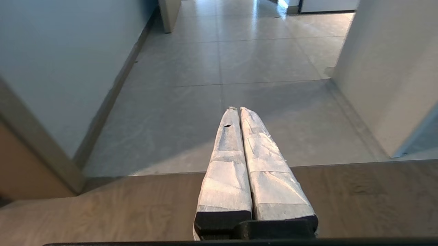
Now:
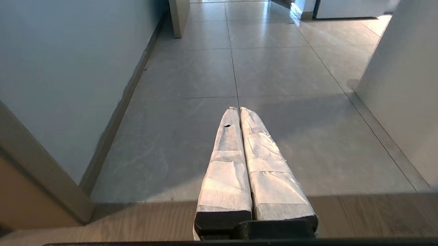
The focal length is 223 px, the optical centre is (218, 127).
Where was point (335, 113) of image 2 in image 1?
[311, 97]
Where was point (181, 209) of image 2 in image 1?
[164, 180]
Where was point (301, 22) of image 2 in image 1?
[287, 16]
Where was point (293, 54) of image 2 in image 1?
[277, 45]
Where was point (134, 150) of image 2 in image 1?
[124, 132]
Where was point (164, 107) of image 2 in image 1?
[153, 94]
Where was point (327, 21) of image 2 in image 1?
[312, 15]
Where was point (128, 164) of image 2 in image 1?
[118, 145]
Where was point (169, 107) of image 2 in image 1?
[157, 95]
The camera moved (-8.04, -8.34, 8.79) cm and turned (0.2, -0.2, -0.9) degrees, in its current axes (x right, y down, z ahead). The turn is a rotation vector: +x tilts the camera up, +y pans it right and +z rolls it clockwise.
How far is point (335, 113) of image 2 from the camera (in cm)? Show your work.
Same point in image 1: (311, 97)
Lens distortion: small
With the camera's turn undone = (311, 97) rotated by (-0.2, 0.2, 0.9) degrees = (312, 99)
Shift in x = 312 - 335 = -23 px
Pixels from centre = 312 - 218 = 94 px
Depth = (focal length * move right - pixels from centre * move ahead) / shift = (223 * (-8.04) - 94 * 8.79) / (-23) = (-1792.92 - 826.26) / (-23) = -2619.18 / (-23) = 113.9 cm
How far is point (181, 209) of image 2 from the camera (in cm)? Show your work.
Same point in image 1: (164, 180)
Lens distortion: small
With the camera's turn undone = (164, 180) rotated by (-0.2, 0.2, 0.9) degrees = (164, 180)
Shift in y = 180 - 209 = -29 px
Pixels from centre = 180 - 127 = 53 px
Depth = (focal length * move down - pixels from centre * move ahead) / shift = (223 * (-8.34) - 53 * 8.79) / (-29) = (-1859.82 - 465.87) / (-29) = -2325.69 / (-29) = 80.2 cm
